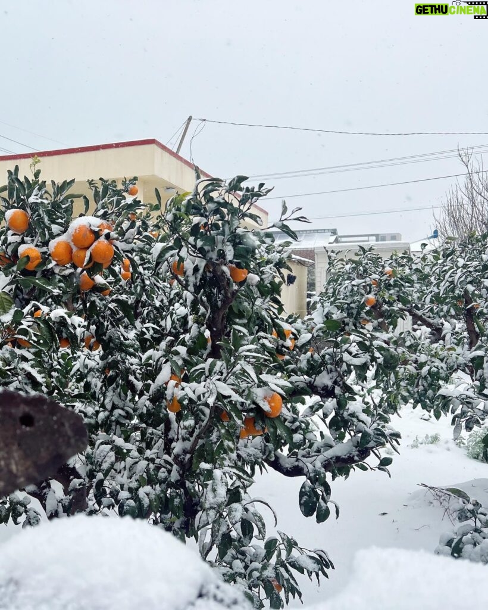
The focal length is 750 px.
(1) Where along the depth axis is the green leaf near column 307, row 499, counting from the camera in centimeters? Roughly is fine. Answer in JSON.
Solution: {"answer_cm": 231}
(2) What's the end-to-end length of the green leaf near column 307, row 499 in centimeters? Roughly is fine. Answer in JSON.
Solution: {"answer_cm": 11}
